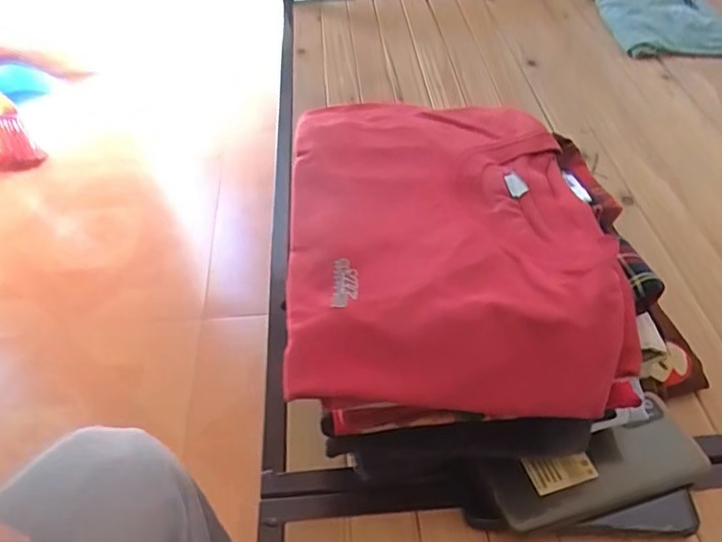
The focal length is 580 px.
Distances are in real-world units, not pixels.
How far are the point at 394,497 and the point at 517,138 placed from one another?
331 mm

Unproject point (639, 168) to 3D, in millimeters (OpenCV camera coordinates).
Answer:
(346, -127, 724)

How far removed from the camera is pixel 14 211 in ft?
4.342

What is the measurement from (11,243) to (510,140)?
108.0 centimetres

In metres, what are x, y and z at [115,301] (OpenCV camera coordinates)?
(-0.445, 0.055, 1.057)

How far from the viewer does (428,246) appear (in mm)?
426

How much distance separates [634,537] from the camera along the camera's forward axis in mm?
409

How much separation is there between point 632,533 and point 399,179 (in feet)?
1.045

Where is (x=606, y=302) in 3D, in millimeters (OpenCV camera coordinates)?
(151, 19, 359)

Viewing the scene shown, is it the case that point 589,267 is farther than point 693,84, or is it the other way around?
point 693,84

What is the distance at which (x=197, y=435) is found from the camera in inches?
38.68

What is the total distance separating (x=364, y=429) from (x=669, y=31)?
2.834 ft

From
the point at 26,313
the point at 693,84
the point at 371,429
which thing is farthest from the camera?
the point at 26,313

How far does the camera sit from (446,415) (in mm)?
401

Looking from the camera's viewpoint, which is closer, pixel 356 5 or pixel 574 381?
pixel 574 381

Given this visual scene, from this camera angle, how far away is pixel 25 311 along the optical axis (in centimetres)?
110.9

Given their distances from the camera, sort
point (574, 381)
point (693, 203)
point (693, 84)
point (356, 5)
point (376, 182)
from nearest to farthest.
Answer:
point (574, 381) → point (376, 182) → point (693, 203) → point (693, 84) → point (356, 5)

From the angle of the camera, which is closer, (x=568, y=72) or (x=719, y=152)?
(x=719, y=152)

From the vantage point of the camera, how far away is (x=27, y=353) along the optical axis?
108.6 cm

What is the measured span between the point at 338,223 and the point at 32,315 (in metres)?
0.904

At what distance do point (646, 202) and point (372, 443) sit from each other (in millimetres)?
468

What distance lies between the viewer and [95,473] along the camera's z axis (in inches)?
14.81

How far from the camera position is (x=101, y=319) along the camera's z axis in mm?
1067
